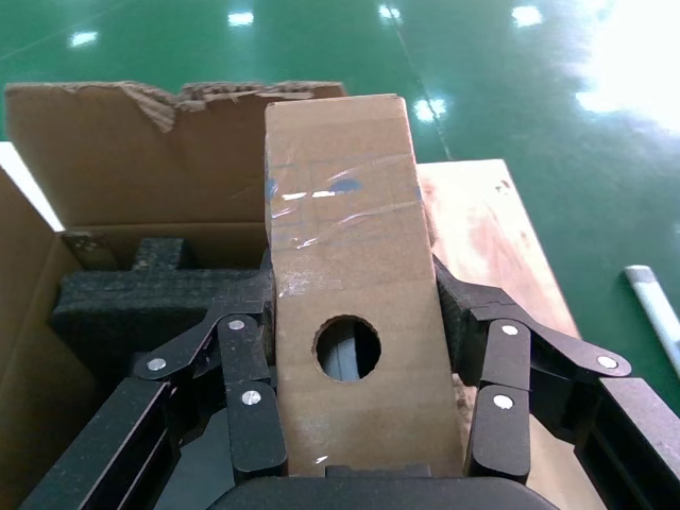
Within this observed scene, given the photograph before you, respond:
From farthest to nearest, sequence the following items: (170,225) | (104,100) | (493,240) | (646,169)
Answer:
(646,169)
(493,240)
(170,225)
(104,100)

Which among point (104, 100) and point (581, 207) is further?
point (581, 207)

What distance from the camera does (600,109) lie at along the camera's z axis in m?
1.792

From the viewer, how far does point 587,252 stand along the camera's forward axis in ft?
4.750

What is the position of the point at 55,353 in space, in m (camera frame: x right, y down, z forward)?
(-0.251, 0.087, 0.397)

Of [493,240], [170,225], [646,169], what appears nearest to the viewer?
[170,225]

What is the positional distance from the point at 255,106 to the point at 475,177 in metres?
1.145

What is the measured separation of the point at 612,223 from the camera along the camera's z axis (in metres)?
1.518

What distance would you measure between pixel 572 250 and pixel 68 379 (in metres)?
1.416

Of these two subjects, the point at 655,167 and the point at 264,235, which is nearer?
the point at 264,235

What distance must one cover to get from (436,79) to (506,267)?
2.968ft

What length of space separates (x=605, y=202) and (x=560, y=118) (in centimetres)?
38.8

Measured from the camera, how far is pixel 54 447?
0.387 meters

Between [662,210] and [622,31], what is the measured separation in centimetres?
97.4

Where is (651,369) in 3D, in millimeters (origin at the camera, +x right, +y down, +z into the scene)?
(842, 309, 1270)

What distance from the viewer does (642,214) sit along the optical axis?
1551 millimetres

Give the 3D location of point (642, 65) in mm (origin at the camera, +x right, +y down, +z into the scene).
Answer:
(1248, -784, 1951)

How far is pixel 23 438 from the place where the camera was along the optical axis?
0.347 meters

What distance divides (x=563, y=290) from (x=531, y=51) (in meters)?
1.105

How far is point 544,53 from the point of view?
76.12 inches

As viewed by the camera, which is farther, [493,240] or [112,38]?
[112,38]

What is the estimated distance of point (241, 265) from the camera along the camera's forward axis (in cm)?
47.1

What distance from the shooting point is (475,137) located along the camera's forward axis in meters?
1.658
